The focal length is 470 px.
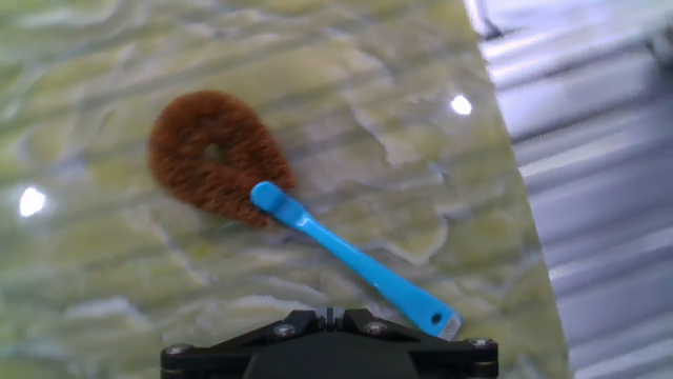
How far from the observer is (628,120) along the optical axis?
1.221 ft

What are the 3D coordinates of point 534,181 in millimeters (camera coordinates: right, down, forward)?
(151, -3, 368)

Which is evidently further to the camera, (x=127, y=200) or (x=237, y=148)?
(x=127, y=200)

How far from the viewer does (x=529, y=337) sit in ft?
1.199

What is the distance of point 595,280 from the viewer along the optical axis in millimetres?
370

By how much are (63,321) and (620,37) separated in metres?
0.476

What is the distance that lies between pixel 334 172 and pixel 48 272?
22.4 cm

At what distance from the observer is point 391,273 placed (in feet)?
1.137

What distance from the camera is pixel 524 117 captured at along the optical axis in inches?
14.51

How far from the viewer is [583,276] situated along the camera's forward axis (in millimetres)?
369

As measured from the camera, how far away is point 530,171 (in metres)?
0.368

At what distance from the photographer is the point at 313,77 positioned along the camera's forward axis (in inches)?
14.20

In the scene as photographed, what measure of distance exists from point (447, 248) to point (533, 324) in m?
0.088

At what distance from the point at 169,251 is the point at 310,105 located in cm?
15.2

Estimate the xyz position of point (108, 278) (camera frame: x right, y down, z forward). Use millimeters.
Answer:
(-171, 69, 354)

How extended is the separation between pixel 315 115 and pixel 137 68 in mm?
137

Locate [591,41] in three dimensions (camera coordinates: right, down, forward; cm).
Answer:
(19.6, -11.2, 37.1)

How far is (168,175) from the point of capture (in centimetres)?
30.5

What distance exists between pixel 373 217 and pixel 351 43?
133mm
